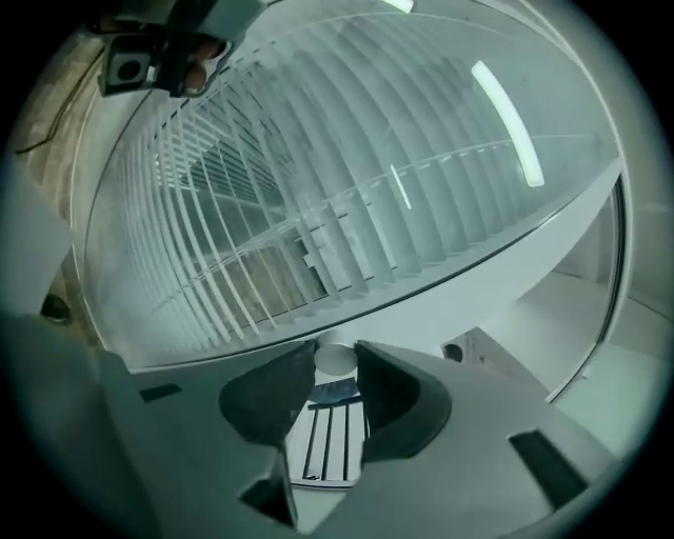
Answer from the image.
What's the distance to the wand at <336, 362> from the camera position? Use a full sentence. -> The distance between the camera and the wand at <336, 362> comes out to 11.0 centimeters.
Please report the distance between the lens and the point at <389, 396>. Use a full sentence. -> Relative to the camera, the point at <389, 396> sits at a depth of 7.3 centimeters.
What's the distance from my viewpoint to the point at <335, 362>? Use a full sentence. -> From where the picture was taken, the point at <335, 362> is about 11.0 centimeters away.
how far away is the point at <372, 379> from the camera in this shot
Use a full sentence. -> The distance between the camera and the point at <372, 379> comes out to 9.2 centimeters.
